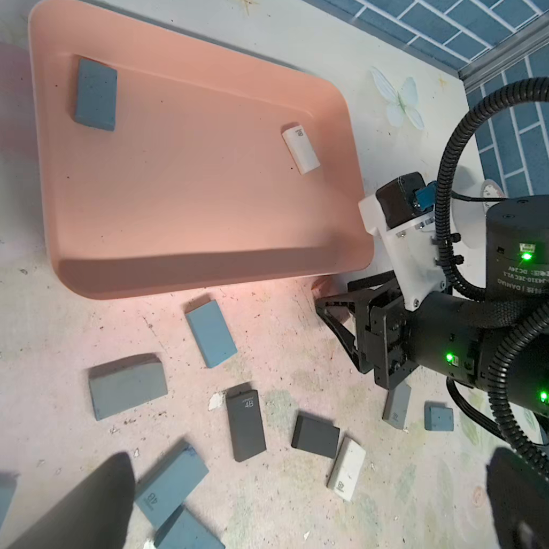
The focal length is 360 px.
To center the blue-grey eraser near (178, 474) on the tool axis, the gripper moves 9 cm left and 15 cm down.
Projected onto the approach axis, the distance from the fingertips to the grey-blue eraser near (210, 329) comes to 16 cm.
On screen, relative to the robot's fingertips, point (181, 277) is higher.
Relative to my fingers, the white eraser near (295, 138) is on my left.
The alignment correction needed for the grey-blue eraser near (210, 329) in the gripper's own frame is 8 cm left and 9 cm down.
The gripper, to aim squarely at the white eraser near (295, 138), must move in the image up.
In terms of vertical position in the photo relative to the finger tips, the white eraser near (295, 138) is further up.
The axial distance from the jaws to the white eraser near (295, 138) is 32 cm.
